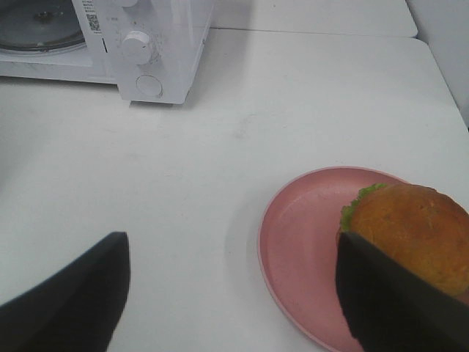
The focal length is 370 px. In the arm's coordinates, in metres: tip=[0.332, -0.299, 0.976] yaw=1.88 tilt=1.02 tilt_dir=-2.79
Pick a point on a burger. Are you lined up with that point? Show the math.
Burger: at (410, 230)
Going straight down, the gripper lands: below the picture
Gap right in the picture ≈ 0.131 m
Gap up in the picture ≈ 0.082 m
Picture right, in the arm's axes = (cos(yaw), sin(yaw)) = (cos(1.88), sin(1.88)) = (-0.304, 0.953)
Picture up, in the arm's axes = (-sin(yaw), cos(yaw)) = (-0.953, -0.304)
Move = gap right × picture right + gap up × picture up = 0.131 × (-0.304, 0.953) + 0.082 × (-0.953, -0.304) = (-0.118, 0.100) m
Target = tip + move = (0.332, -0.299) + (-0.118, 0.100) = (0.214, -0.199) m
Length of the move = √((-0.118)² + 0.100²) = 0.155 m
Lined up (within 0.02 m)? 0.155 ≥ 0.02, so no
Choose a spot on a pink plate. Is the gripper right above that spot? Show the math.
Pink plate: at (300, 243)
Going straight down, the gripper lands: below the picture
Gap right in the picture ≈ 0.060 m
Gap up in the picture ≈ 0.115 m
Picture right, in the arm's axes = (cos(yaw), sin(yaw)) = (cos(1.88), sin(1.88)) = (-0.304, 0.953)
Picture up, in the arm's axes = (-sin(yaw), cos(yaw)) = (-0.953, -0.304)
Move = gap right × picture right + gap up × picture up = 0.060 × (-0.304, 0.953) + 0.115 × (-0.953, -0.304) = (-0.128, 0.022) m
Target = tip + move = (0.332, -0.299) + (-0.128, 0.022) = (0.204, -0.277) m
Length of the move = √((-0.128)² + 0.022²) = 0.130 m
Lined up (within 0.02 m)? 0.130 ≥ 0.02, so no
